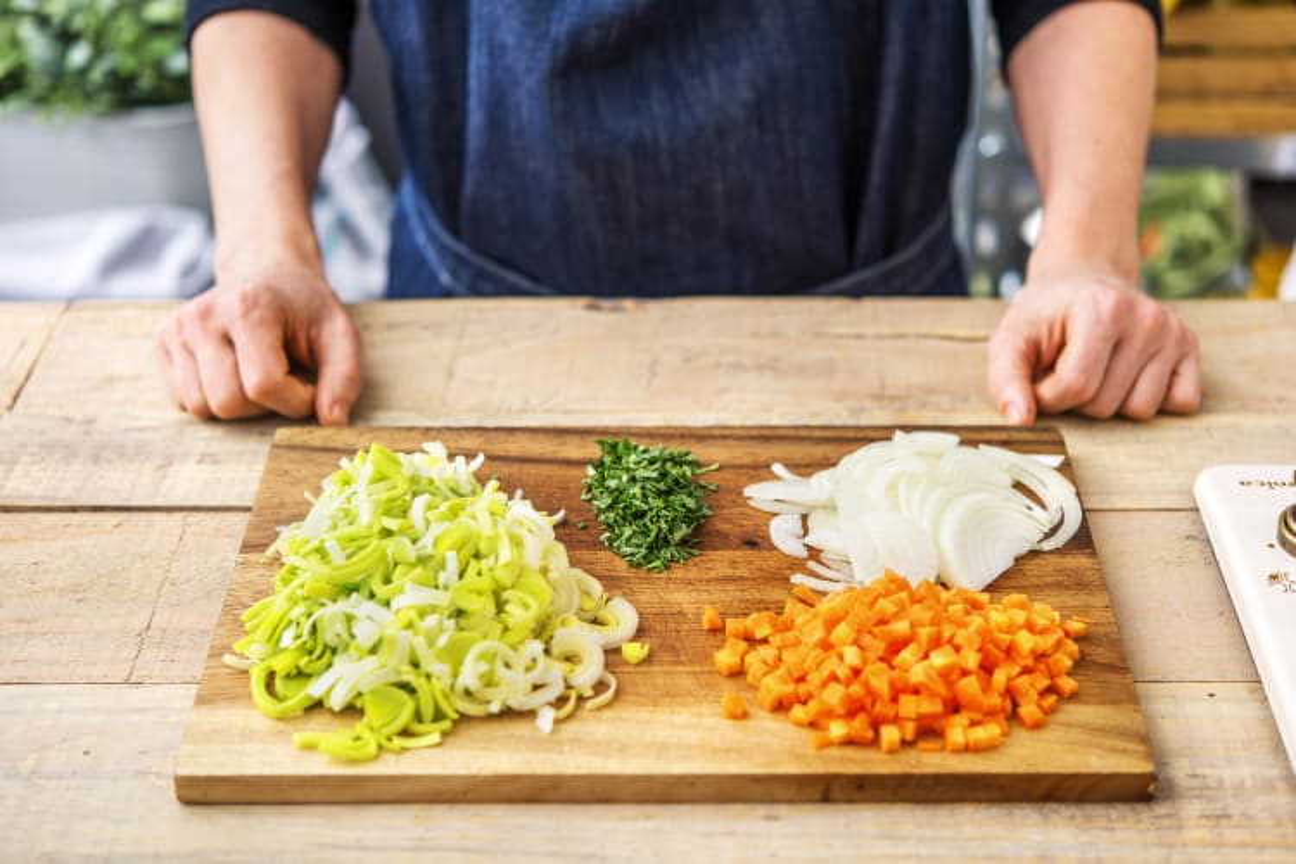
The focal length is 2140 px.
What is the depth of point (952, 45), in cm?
124.7
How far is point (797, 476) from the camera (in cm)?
103.9
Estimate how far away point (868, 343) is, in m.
1.167
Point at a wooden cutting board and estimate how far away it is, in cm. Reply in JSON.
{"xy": [679, 662], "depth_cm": 92.9}
